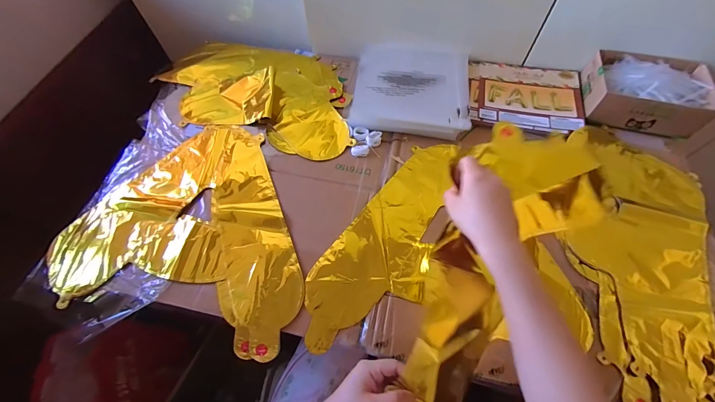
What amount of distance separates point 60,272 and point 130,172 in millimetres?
194

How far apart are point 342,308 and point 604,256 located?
41.8cm

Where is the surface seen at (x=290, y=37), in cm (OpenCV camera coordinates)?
(-22.9, -56.3, 109.3)

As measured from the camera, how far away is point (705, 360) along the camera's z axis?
1.402 ft

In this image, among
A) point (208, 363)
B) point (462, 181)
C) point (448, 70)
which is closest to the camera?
point (462, 181)

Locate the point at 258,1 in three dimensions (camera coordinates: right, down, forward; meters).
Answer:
(-0.314, -0.632, 1.007)

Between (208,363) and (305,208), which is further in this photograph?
(208,363)

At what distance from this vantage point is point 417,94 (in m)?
0.62

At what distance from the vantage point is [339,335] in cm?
45.2

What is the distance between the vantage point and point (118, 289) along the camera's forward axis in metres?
0.48

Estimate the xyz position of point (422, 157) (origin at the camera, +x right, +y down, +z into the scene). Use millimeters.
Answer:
(118, -79, 576)

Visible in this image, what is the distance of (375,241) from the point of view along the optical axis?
1.667 ft

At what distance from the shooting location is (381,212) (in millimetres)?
530

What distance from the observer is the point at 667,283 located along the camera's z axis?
0.47 metres

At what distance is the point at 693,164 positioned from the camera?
1110 mm

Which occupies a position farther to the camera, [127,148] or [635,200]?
[127,148]

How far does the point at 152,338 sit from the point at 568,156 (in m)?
1.18

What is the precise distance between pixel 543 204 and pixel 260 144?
47.3 cm

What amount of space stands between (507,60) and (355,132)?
14.59 inches

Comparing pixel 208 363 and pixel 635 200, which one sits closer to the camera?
pixel 635 200

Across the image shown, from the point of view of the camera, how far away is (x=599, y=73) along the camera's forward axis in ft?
1.91

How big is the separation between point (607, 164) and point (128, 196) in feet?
2.81

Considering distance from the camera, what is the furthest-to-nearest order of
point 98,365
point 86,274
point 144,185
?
point 98,365 → point 144,185 → point 86,274
